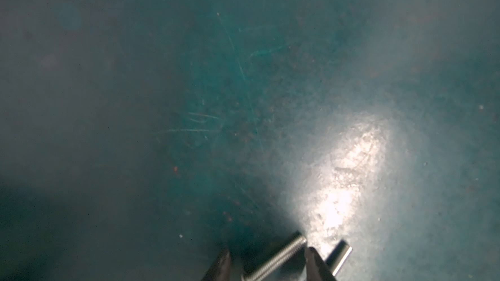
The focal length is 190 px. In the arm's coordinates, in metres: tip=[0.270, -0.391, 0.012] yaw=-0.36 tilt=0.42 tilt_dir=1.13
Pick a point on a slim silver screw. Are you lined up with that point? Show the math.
Slim silver screw: at (252, 279)
Spot straight below the gripper: (266, 258)
Error right in the picture ≈ -0.007 m
Error up in the picture ≈ -0.010 m
Picture right, in the arm's axes = (cos(yaw), sin(yaw)) = (cos(-0.36), sin(-0.36)) = (0.936, -0.352)
Picture up, in the arm's axes = (-sin(yaw), cos(yaw)) = (0.352, 0.936)
Move = error right * picture right + error up * picture up = -0.007 * (0.936, -0.352) + (-0.010) * (0.352, 0.936) = (-0.010, -0.007) m
New position = tip + move = (0.270, -0.391) + (-0.010, -0.007) = (0.260, -0.398) m
Distance to move = sqrt((-0.010)^2 + (-0.007)^2) = 0.012 m
Lined up (within 0.02 m)? 0.012 < 0.02, so yes
